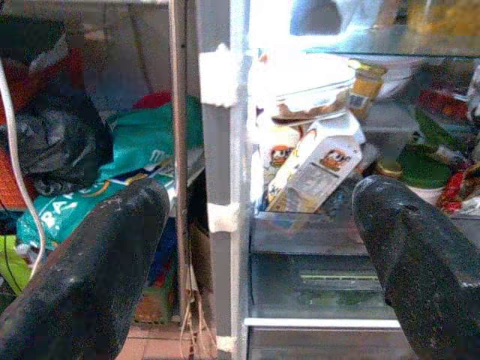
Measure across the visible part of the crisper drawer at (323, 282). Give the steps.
Real size ≈ 11.1 cm
Endpoints: (323, 318), (324, 256)
Size in the image = √((324 − 323)² + (318 − 256)²) = 62 px
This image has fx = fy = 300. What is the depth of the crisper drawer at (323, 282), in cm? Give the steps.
Depth = focal length × real size / size in the image = 300 × 11.1 / 62 = 53.7 cm
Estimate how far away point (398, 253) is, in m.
0.074
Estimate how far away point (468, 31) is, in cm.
44.3
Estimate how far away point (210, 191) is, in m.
0.297
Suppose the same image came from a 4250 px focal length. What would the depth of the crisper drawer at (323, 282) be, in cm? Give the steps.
Depth = focal length × real size / size in the image = 4250 × 11.1 / 62 = 760.9 cm
